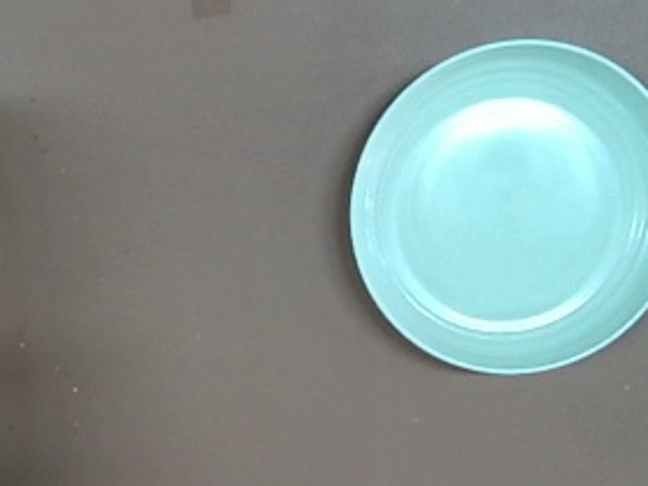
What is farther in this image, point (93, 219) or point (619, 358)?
point (619, 358)

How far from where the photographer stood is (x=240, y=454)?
0.580 m

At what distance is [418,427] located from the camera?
1.933ft

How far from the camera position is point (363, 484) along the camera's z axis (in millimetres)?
590

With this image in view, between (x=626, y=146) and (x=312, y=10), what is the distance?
20.6cm

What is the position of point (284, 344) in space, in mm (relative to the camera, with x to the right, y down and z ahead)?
(-26, 66, 576)

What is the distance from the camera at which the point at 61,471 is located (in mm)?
571

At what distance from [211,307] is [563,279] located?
22.1cm

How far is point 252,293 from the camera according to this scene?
1.875 ft

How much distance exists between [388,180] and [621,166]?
141 millimetres

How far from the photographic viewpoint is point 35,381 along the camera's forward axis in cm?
56.3

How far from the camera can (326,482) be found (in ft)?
1.928

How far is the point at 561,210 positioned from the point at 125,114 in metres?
0.276

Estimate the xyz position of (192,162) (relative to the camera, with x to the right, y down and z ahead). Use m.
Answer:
(-0.083, -0.050, 0.561)

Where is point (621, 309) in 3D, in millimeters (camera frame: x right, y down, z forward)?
(181, 43, 583)

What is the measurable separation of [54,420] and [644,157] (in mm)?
404

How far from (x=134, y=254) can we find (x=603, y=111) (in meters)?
0.298

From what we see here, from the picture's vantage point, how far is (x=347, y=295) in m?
0.577

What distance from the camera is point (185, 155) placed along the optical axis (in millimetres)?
560
